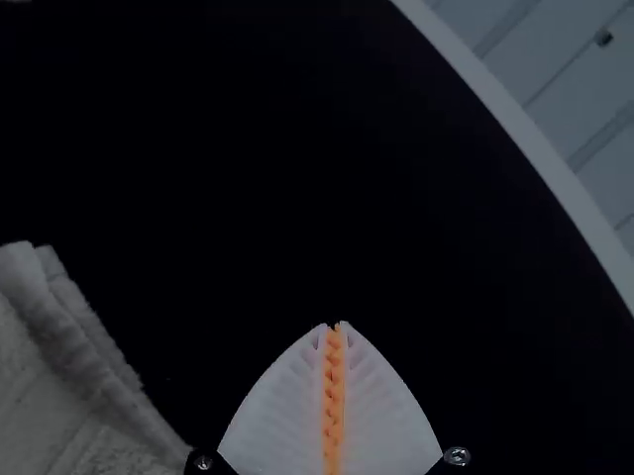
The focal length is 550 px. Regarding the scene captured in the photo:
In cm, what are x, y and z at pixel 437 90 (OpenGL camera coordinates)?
(13.1, 18.2, -60.1)

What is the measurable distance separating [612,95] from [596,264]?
2870mm

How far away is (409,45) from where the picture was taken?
65.1 cm

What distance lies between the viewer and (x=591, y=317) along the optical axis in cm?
49.9

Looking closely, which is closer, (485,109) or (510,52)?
(485,109)

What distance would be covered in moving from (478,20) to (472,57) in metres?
2.902

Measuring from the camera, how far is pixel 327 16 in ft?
1.802

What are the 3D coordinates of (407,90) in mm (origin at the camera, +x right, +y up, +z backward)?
(86, 162, -540)

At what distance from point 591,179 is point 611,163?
0.184 metres

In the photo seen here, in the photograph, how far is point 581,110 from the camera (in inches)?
119.96

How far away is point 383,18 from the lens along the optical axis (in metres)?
0.664

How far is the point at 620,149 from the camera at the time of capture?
2905 mm

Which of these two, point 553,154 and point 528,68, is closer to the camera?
point 553,154

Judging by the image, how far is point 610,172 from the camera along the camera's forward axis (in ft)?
9.808

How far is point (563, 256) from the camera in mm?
538

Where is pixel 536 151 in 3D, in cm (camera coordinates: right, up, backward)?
(32.5, 14.7, -77.3)

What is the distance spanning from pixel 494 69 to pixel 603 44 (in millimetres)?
864

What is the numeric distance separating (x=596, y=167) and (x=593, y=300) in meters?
2.956

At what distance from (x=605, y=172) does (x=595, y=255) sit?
2.781 metres

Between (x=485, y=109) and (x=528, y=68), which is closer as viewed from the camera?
(x=485, y=109)

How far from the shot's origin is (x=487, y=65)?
344.1 centimetres
